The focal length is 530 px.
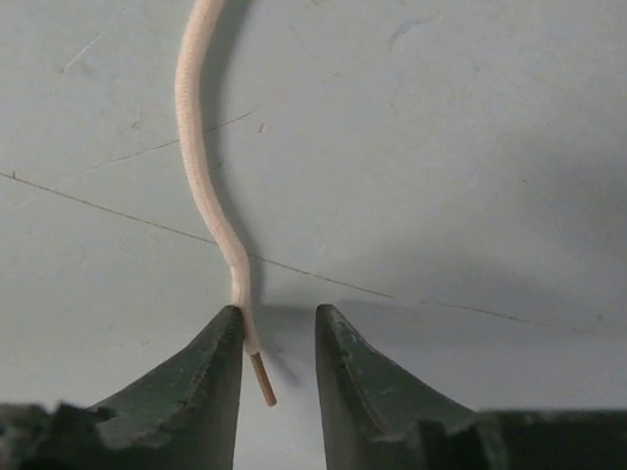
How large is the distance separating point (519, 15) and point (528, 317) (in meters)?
0.091

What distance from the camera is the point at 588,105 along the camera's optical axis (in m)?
0.133

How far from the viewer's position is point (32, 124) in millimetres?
114

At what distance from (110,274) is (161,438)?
0.090 meters

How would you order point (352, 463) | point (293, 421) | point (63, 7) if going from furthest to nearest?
point (293, 421) → point (63, 7) → point (352, 463)

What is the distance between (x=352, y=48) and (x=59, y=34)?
62 mm

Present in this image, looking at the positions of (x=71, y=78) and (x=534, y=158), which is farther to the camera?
(x=534, y=158)

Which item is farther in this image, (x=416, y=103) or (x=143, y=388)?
(x=416, y=103)

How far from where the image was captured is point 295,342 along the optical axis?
15.9cm

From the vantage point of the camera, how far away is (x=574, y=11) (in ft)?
0.394

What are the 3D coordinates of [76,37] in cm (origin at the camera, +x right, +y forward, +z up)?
(-4.9, 10.7, 4.1)

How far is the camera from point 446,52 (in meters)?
0.120

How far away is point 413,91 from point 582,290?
87 millimetres

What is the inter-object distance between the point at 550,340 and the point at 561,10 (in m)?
0.102

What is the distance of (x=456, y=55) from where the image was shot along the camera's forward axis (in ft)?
0.397

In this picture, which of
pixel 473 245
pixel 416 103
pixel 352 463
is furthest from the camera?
pixel 473 245

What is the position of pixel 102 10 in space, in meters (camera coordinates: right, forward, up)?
(-0.043, 0.105, 0.046)

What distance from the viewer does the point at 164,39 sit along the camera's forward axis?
0.109 m

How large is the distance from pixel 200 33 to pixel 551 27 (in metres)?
0.077

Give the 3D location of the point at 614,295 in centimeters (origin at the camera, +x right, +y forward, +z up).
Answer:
(9.2, 16.8, -1.9)

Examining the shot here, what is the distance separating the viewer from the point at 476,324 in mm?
166

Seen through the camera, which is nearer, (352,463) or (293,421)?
(352,463)

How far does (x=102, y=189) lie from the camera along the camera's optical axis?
12.4cm
